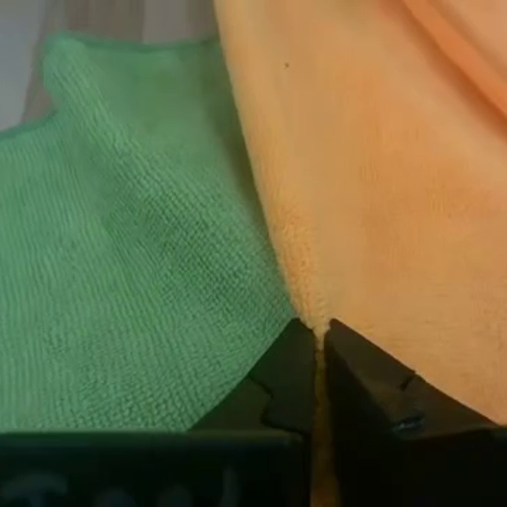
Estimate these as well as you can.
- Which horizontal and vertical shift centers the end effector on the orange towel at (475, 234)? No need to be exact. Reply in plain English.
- Just 6cm right and 1cm up.
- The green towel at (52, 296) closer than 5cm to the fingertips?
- no
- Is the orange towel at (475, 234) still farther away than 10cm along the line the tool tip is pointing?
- no
